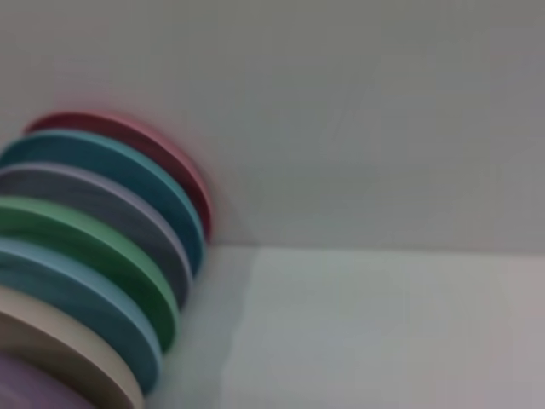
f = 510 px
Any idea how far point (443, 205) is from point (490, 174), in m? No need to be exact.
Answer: ~0.05 m
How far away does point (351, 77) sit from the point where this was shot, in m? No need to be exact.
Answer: ~0.35 m
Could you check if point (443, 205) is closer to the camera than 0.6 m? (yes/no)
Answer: Yes
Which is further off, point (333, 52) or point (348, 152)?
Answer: Point (348, 152)
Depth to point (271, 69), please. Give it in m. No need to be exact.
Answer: ~0.35 m
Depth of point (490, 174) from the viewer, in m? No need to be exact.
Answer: ~0.40 m
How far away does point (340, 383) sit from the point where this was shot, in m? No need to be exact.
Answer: ~0.39 m
